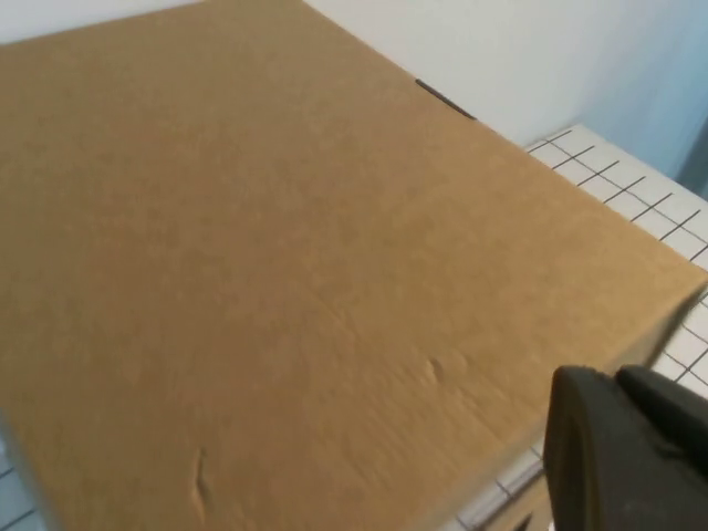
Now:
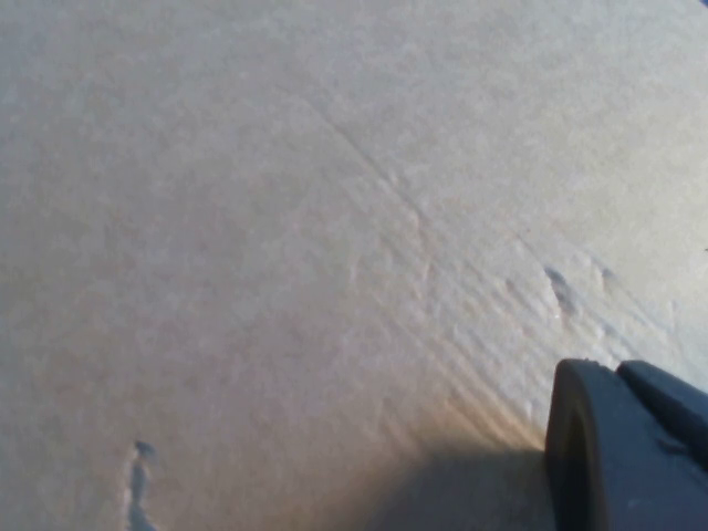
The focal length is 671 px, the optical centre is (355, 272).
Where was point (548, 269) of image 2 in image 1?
[431, 360]
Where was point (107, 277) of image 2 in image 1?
[192, 375]
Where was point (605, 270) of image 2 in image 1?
[470, 359]
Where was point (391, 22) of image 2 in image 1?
[351, 230]
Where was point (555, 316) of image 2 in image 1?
[432, 386]
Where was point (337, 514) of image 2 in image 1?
[294, 480]
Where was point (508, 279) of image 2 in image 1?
[405, 366]
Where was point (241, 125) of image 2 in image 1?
[261, 297]
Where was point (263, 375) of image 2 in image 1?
[263, 417]
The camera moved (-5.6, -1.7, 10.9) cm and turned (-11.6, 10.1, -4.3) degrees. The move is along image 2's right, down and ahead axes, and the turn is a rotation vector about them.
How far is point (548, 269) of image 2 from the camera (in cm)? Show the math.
Match in image 1: (431, 360)
Lens distortion: small
Corrected for the turn = (431, 360) rotated by (11.6, -10.1, 4.3) degrees = (310, 224)
Parallax in x = 310 - 548 = -238 px
Pixels from centre = 310 - 355 = -45 px
Depth = (focal length * move right - pixels from centre * move ahead) / parallax = (671 * (-5.6) - (-45) * 10.9) / (-238) = (-3757.6 - (-490.5)) / (-238) = -3267.1 / (-238) = 13.7 cm
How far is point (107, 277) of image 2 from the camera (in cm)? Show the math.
Match in image 1: (192, 375)
Lens distortion: small
Corrected for the turn = (192, 375) rotated by (11.6, -10.1, 4.3) degrees = (59, 222)
Parallax in y = 222 - 277 = -55 px
Pixels from centre = 222 - 272 = -50 px
Depth = (focal length * move down - pixels from centre * move ahead) / parallax = (671 * (-1.7) - (-50) * 10.9) / (-55) = (-1140.7 - (-545)) / (-55) = -595.7 / (-55) = 10.8 cm
